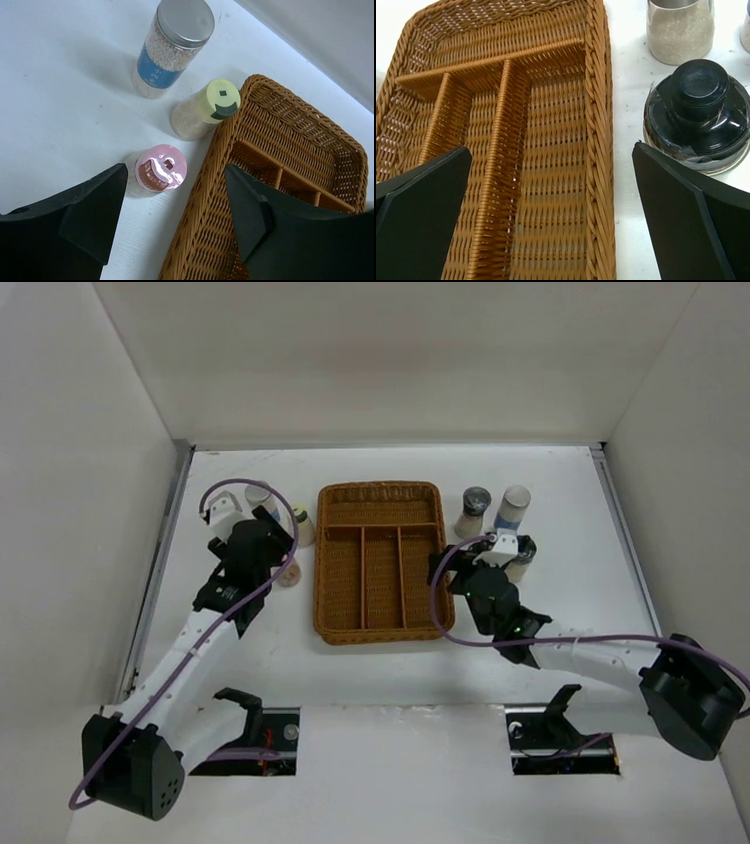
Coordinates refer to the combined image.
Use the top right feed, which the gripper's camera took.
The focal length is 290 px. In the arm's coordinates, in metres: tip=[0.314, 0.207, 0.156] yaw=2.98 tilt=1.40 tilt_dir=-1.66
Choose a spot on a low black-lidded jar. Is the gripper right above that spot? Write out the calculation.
Low black-lidded jar: at (701, 116)
Spot straight below the gripper: (594, 186)
Gap right in the picture ≈ 0.075 m
Gap up in the picture ≈ 0.012 m
Picture right, in the arm's axes = (cos(yaw), sin(yaw)) = (cos(2.98), sin(2.98)) = (-0.987, 0.161)
Picture up, in the arm's axes = (-sin(yaw), cos(yaw)) = (-0.161, -0.987)
Move = gap right × picture right + gap up × picture up = 0.075 × (-0.987, 0.161) + 0.012 × (-0.161, -0.987) = (-0.076, 0.000) m
Target = tip + move = (0.314, 0.207) + (-0.076, 0.000) = (0.238, 0.207) m
Length of the move = √((-0.076)² + 0.000²) = 0.076 m
Lined up (within 0.02 m)? 0.076 ≥ 0.02, so no
